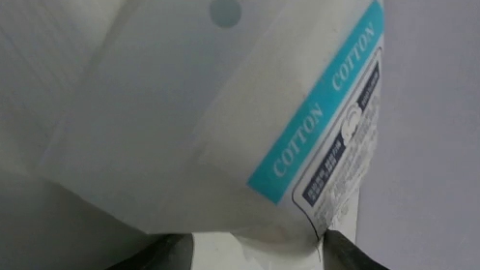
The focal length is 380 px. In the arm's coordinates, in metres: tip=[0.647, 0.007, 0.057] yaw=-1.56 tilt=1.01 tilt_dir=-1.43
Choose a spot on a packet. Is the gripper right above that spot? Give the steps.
Packet: at (248, 101)
Where the gripper would land: (255, 234)
Gap right in the picture ≈ -0.004 m
Gap up in the picture ≈ 0.063 m
Picture right, in the arm's axes = (cos(yaw), sin(yaw)) = (cos(-1.56), sin(-1.56)) = (0.011, -1.000)
Picture up, in the arm's axes = (-sin(yaw), cos(yaw)) = (1.000, 0.011)
Move = gap right × picture right + gap up × picture up = -0.004 × (0.011, -1.000) + 0.063 × (1.000, 0.011) = (0.063, 0.005) m
Goal = tip + move = (0.647, 0.007) + (0.063, 0.005) = (0.710, 0.012) m
Length of the move = √(0.063² + 0.005²) = 0.063 m
Lined up (within 0.02 m)? 0.063 ≥ 0.02, so no
